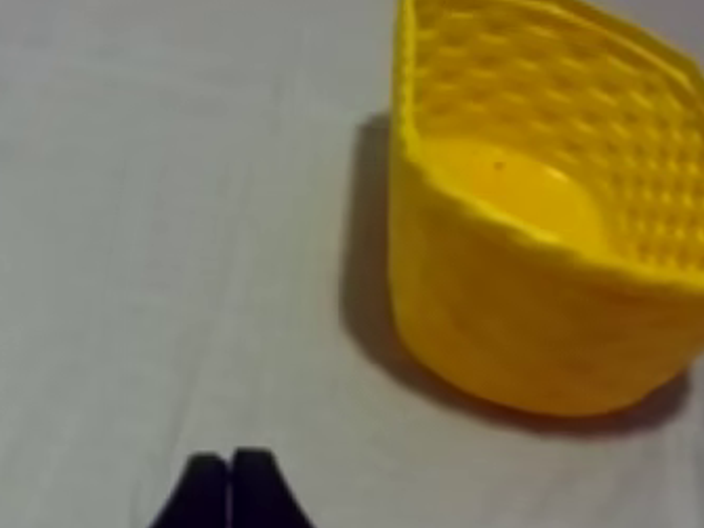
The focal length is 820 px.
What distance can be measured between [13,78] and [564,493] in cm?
35.7

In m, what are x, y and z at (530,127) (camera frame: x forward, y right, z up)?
(0.463, 0.104, 0.079)

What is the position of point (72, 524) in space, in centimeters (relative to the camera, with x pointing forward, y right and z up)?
(25.6, -9.4, -8.9)

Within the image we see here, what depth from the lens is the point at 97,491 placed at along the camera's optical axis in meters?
0.268

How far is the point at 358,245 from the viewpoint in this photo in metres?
0.395

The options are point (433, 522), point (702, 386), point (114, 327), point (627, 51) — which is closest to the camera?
point (433, 522)

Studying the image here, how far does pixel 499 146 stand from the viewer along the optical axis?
47.0 centimetres

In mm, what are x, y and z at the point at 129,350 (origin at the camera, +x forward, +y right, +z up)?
(316, -88, -34)

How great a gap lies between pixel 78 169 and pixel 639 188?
29.3 cm

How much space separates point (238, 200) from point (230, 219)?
14 millimetres

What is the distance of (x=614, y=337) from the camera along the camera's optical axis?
0.293 meters

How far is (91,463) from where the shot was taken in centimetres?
27.5

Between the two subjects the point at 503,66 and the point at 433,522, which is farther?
the point at 503,66

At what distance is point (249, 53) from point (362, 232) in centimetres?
16.5

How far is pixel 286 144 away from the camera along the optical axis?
1.435 ft

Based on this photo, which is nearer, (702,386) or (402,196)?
(402,196)

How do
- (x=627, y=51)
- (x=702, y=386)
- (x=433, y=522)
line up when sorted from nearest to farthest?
(x=433, y=522), (x=702, y=386), (x=627, y=51)

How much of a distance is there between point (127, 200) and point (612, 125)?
266mm

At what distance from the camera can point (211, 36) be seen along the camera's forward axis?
1.642ft

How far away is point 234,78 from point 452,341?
0.237 m

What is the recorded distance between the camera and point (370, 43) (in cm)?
54.0

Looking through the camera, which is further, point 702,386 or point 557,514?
point 702,386

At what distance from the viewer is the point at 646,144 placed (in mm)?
423
